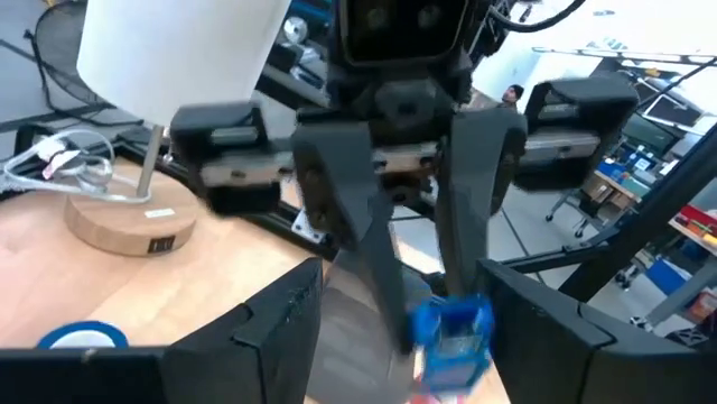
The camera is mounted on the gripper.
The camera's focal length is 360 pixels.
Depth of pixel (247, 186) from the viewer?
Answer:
171 mm
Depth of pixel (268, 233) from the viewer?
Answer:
563 mm
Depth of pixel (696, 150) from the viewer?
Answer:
469 mm
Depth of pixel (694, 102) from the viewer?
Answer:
3660 mm
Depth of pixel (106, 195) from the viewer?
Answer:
406 mm
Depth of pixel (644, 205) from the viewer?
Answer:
503 mm
